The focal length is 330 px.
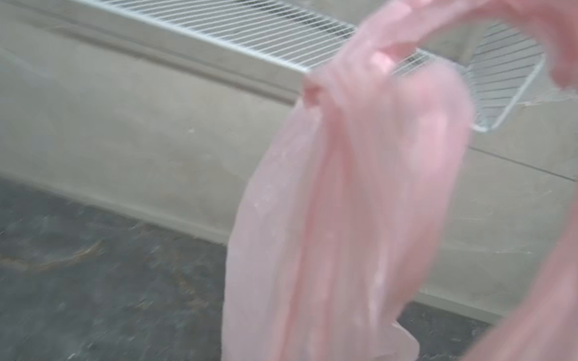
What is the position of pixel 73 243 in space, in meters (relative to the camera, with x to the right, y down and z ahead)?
(-0.281, 0.079, 0.437)

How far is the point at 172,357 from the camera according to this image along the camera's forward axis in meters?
0.35

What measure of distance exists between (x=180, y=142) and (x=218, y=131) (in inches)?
2.26

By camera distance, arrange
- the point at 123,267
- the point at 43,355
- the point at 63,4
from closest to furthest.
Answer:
the point at 43,355
the point at 63,4
the point at 123,267

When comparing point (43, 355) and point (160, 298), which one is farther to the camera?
point (160, 298)

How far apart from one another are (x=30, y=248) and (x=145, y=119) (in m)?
0.21

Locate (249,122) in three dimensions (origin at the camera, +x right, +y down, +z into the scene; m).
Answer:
(-0.048, -0.062, 0.415)

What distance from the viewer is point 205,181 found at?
0.47 m

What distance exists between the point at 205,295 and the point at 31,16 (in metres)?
0.35

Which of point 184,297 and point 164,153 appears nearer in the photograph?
point 184,297

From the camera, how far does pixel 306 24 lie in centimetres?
32.0

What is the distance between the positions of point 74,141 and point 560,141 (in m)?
0.60

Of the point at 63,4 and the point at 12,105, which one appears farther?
the point at 12,105

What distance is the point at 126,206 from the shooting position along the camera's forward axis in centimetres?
50.1

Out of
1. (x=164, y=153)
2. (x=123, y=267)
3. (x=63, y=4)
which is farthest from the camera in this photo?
(x=164, y=153)

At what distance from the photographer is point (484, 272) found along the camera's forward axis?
1.576 ft

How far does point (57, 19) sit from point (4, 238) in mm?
254

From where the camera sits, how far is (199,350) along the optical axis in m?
0.36

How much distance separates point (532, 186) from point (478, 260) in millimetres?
126

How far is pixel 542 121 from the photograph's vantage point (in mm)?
360

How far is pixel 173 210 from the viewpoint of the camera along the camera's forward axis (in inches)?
19.88

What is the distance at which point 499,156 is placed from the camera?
0.39m

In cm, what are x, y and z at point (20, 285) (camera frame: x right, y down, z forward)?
(-30.9, 11.4, 38.0)
